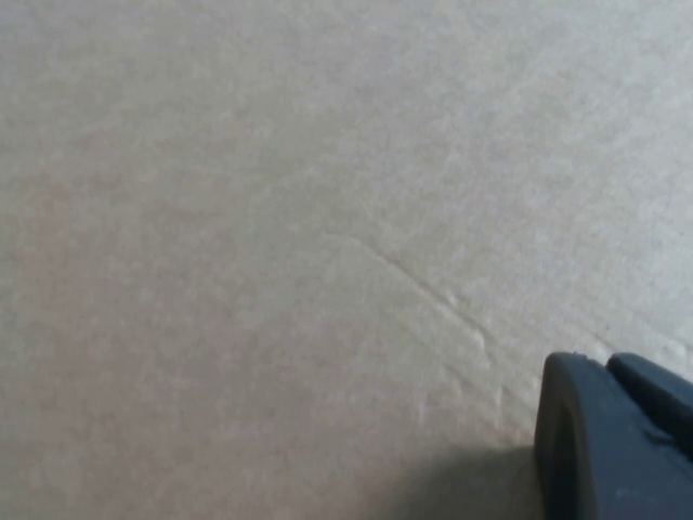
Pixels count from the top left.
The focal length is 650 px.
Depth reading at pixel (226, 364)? About 5.4 in
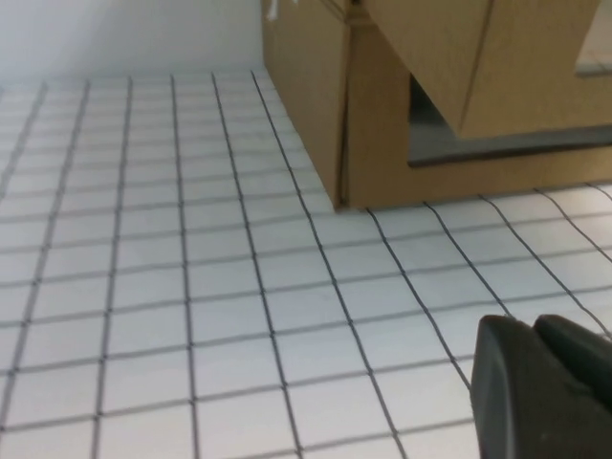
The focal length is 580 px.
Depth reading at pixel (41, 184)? About 18.9 in
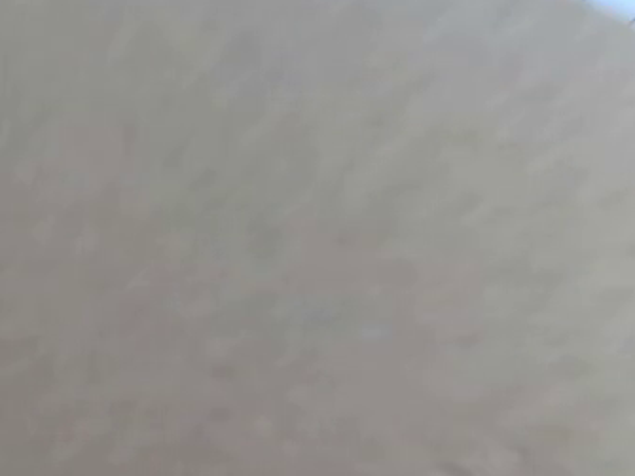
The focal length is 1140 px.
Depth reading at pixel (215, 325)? About 11.1 in
